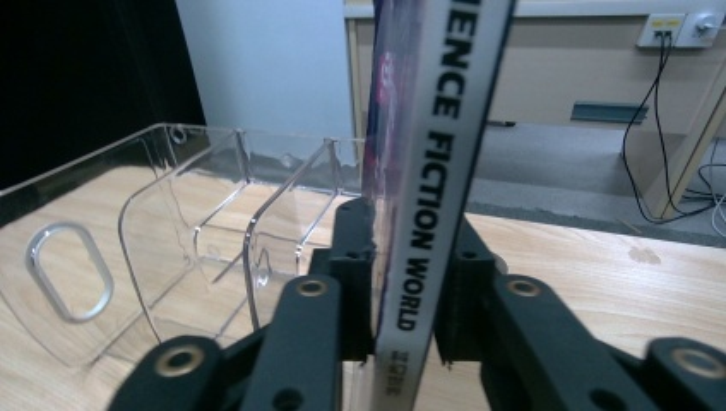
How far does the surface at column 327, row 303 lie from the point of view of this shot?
roughly 0.066 m
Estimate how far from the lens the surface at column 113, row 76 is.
roughly 1.410 m
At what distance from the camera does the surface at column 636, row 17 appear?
roughly 1.088 m
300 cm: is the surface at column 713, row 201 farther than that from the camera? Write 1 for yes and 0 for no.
0
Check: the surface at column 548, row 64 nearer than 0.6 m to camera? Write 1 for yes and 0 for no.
0
